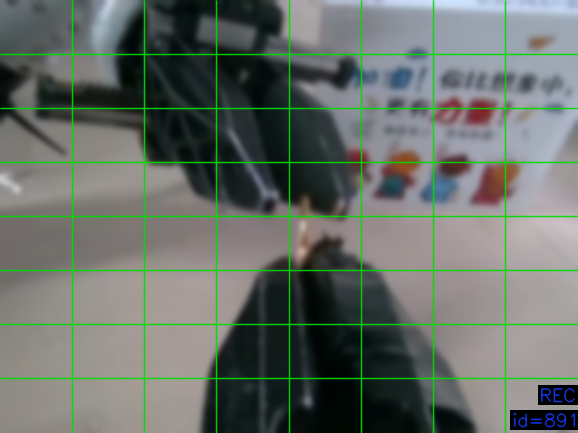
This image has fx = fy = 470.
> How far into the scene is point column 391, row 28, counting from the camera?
10.7 in
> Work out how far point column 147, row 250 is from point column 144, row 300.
1.6 in
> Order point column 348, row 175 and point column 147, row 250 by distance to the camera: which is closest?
point column 348, row 175
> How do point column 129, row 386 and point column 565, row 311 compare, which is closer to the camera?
point column 129, row 386
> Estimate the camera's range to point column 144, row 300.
11.3 in
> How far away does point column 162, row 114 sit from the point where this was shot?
5.1 in
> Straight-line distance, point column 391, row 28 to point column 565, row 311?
8.0 in
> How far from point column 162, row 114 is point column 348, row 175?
2.1 in
